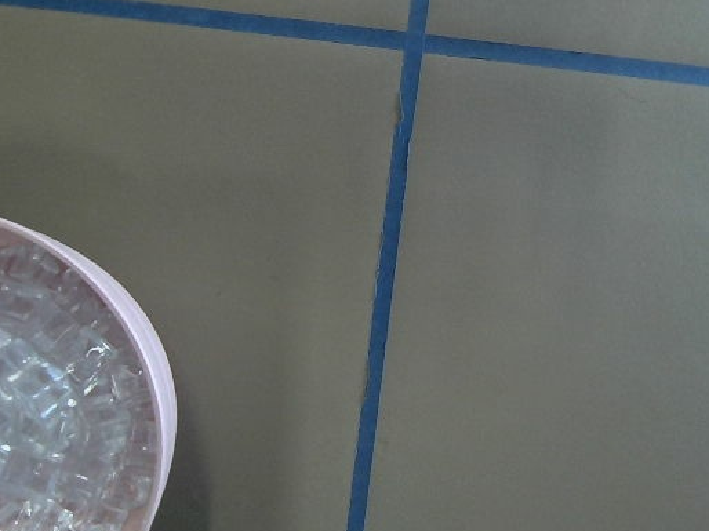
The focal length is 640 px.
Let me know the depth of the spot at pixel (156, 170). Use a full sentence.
From where the picture was taken, the spot at pixel (156, 170) is about 368 mm away.

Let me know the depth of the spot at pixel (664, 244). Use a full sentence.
From where the picture was taken, the spot at pixel (664, 244) is about 351 mm away.

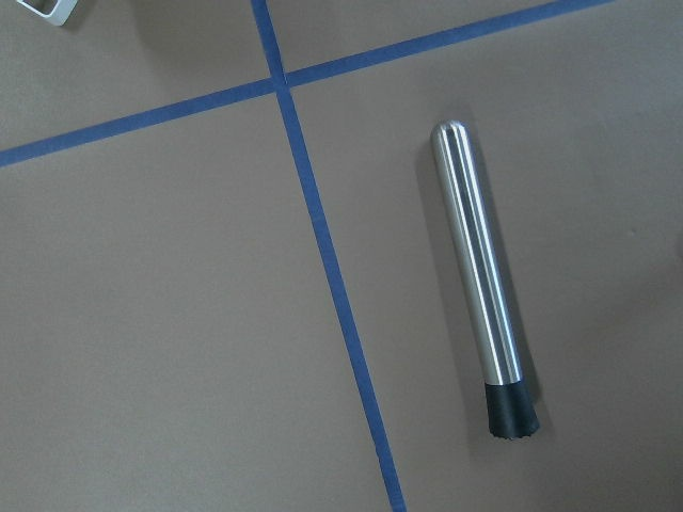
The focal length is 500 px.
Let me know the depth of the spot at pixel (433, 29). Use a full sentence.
From where the picture was taken, the spot at pixel (433, 29) is about 330 mm away.

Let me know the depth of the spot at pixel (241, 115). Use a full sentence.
From where the picture was taken, the spot at pixel (241, 115) is about 330 mm away.

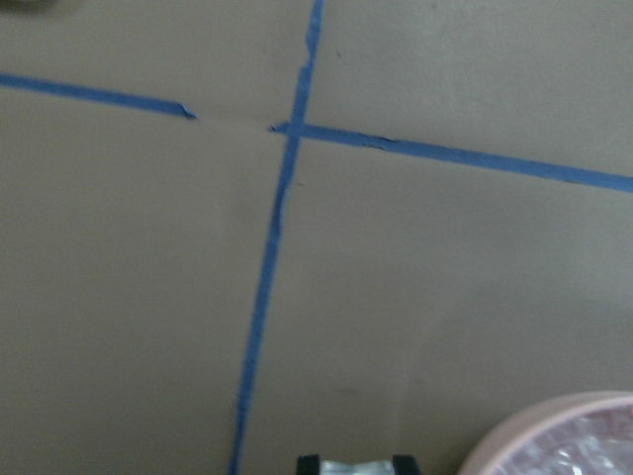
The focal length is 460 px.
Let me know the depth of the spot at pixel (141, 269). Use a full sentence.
From where the picture was taken, the spot at pixel (141, 269) is about 346 mm away.

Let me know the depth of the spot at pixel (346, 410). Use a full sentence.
From where the picture was taken, the spot at pixel (346, 410) is about 321 mm away.

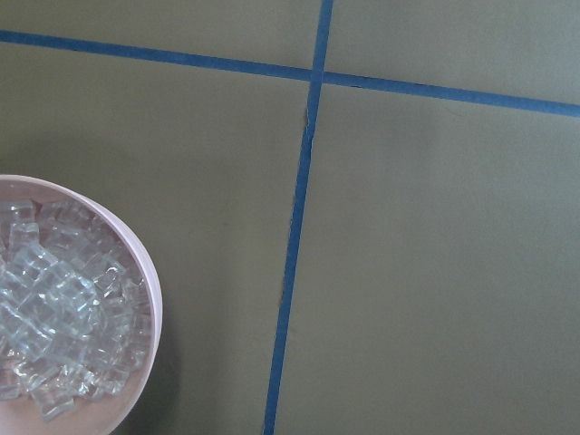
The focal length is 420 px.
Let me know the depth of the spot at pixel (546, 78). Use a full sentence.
From where the picture was taken, the spot at pixel (546, 78) is about 365 mm away.

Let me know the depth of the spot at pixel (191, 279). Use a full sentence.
From where the picture was taken, the spot at pixel (191, 279) is about 375 mm away.

